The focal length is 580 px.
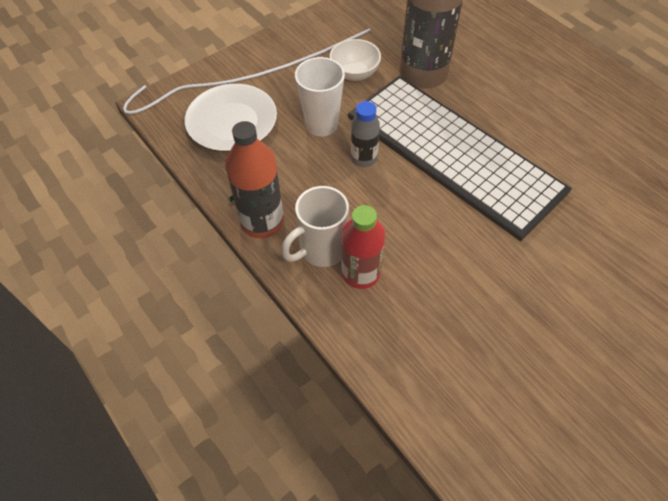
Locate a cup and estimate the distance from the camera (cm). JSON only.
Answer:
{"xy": [321, 101], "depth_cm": 90.0}

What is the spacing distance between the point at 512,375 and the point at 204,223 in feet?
3.703

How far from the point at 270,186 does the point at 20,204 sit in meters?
1.257

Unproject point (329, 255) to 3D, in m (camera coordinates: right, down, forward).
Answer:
(-0.006, 0.008, 0.822)

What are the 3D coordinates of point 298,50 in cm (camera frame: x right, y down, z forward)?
(-6.6, -37.5, 109.3)

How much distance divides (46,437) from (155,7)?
1.860m

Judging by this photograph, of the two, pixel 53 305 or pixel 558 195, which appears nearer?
pixel 558 195

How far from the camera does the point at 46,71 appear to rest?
202.4cm

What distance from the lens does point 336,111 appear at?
0.939 meters

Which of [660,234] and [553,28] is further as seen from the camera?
[553,28]

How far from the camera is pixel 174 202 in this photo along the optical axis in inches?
67.71

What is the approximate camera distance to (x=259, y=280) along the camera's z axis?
849mm

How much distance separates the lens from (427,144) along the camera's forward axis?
94.4 cm

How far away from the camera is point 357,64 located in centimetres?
106.5

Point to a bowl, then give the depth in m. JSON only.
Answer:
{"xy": [356, 58], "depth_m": 1.069}

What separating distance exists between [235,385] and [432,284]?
761mm

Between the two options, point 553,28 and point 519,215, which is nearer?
point 519,215

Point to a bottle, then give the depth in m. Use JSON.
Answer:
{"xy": [362, 249], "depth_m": 0.740}

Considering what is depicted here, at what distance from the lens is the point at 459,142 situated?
94.7 cm

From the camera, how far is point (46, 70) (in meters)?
2.026
